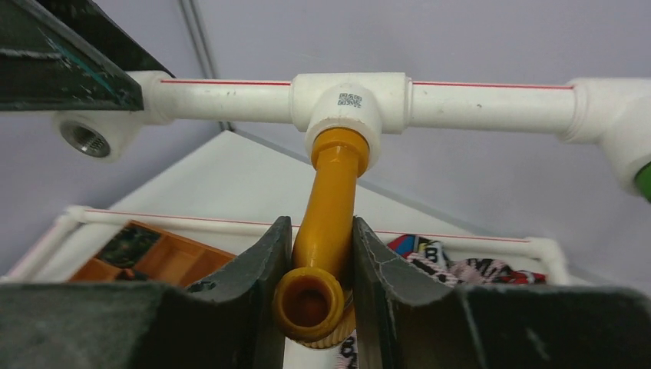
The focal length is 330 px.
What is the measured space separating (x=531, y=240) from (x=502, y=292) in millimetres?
590

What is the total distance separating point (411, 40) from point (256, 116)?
377 mm

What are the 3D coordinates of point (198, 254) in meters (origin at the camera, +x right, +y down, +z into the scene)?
(-0.211, 0.116, 0.557)

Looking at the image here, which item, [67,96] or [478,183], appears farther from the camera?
[478,183]

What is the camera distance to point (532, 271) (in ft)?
1.669

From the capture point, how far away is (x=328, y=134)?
0.155 meters

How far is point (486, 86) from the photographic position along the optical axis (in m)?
0.170

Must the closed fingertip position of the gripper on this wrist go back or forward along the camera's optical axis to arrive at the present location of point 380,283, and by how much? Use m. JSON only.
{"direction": "back", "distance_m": 0.073}

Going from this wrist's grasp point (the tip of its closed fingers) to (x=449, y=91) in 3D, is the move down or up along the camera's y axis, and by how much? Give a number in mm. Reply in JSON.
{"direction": "up", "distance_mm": 65}

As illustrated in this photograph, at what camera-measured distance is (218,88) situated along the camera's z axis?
0.631ft

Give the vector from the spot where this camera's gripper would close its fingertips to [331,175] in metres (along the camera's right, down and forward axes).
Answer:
(0.005, -0.021, -0.012)

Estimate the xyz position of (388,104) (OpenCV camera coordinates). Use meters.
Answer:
(0.034, -0.042, 0.173)

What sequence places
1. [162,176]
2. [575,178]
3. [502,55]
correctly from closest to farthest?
[502,55]
[575,178]
[162,176]

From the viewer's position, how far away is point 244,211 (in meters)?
0.658

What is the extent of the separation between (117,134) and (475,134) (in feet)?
1.581

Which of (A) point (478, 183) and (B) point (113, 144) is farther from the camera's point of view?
(A) point (478, 183)

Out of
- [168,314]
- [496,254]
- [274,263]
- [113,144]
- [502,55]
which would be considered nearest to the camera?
[168,314]

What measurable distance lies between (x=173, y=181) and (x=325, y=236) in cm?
70.9

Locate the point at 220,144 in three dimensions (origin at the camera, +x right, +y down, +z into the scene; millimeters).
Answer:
(-257, -102, 827)

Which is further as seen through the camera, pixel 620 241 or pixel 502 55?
pixel 620 241

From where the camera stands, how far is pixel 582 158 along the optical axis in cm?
44.1

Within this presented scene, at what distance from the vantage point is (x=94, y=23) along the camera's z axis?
0.221 metres

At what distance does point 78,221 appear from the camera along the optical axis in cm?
65.0

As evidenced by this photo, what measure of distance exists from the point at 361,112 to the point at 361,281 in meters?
0.089

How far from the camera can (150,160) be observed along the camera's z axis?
76.9 centimetres

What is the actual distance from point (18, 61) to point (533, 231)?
637 mm

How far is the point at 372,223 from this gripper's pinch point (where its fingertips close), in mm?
476
